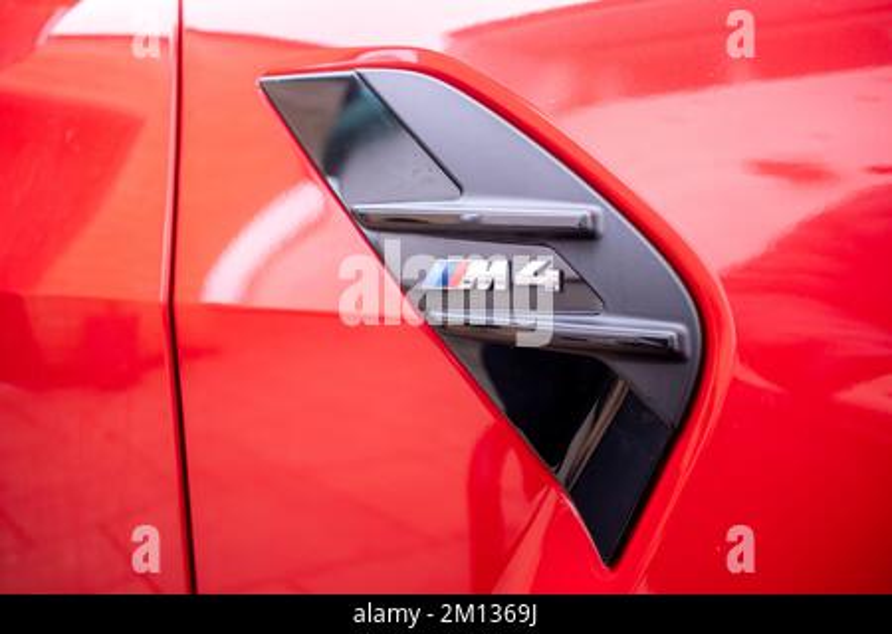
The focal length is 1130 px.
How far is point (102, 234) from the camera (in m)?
0.71
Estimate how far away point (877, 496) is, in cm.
67.3
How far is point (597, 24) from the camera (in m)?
0.69
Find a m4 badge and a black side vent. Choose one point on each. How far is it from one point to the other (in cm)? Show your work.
M4 badge: at (492, 274), depth ~ 68.8 cm
Black side vent: at (516, 276), depth ~ 68.6 cm
Gap across the image ~ 1.4 cm
Depth gap = 68.8 - 68.6 = 0.2 cm
Total distance = sqrt(gap across the image**2 + depth gap**2) = sqrt(1.4**2 + 0.2**2) = 1.4 cm
